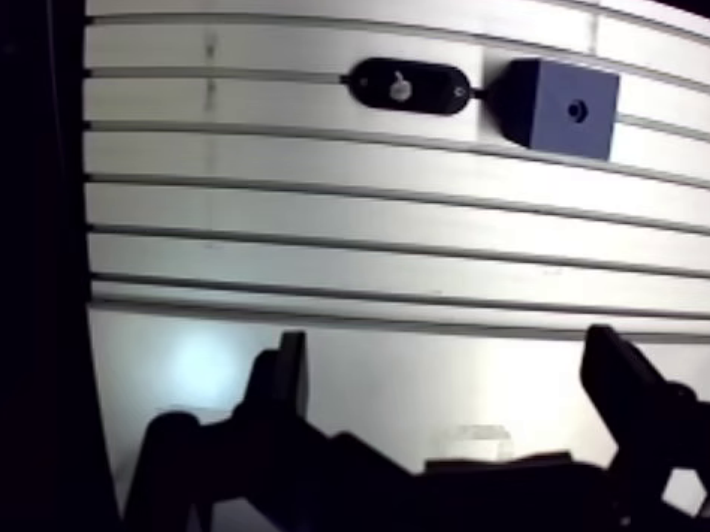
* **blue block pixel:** (562,106)
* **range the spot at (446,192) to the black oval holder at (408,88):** 11.6 centimetres
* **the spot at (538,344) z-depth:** 56.7 centimetres
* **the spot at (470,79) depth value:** 48.4 centimetres
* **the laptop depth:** laptop not found
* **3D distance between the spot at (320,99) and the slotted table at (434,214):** 14.7 centimetres
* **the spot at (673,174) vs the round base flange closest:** not visible
